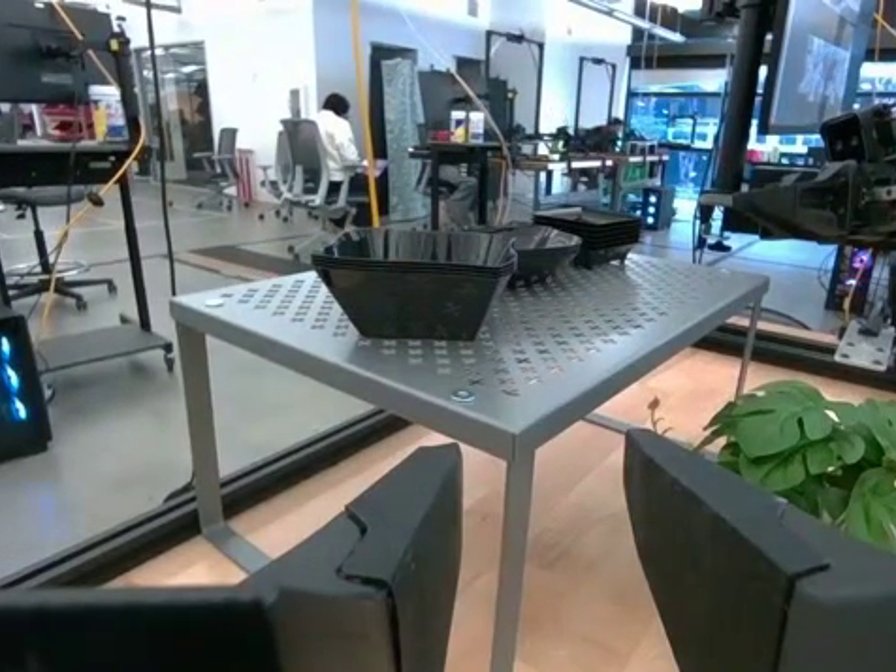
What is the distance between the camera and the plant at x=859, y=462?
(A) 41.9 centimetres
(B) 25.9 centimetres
(B) 25.9 centimetres
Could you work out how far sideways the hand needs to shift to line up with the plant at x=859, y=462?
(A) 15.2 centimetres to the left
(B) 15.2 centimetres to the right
(B) 15.2 centimetres to the right
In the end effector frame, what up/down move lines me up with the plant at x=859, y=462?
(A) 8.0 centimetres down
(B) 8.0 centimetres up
(A) 8.0 centimetres down
